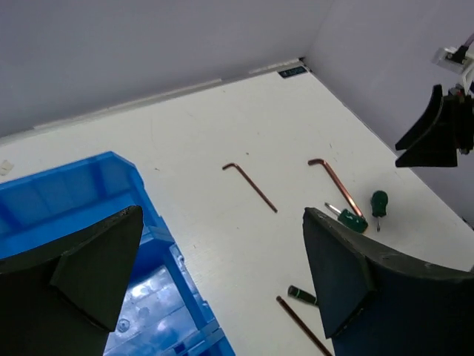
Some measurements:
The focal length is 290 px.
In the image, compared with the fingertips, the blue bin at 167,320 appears lower.
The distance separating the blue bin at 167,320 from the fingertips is 14.5 inches.
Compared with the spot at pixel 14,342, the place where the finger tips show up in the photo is higher.
